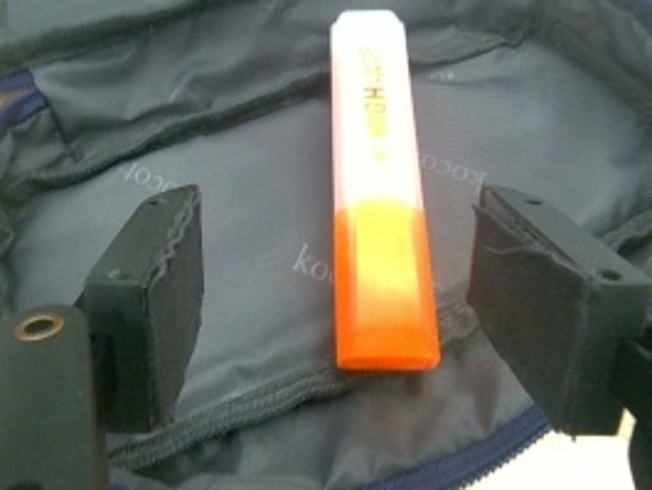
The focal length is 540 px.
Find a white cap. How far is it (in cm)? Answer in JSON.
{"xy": [380, 188], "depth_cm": 14.4}
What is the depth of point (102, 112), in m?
0.180
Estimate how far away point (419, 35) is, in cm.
20.3
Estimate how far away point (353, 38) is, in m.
0.177
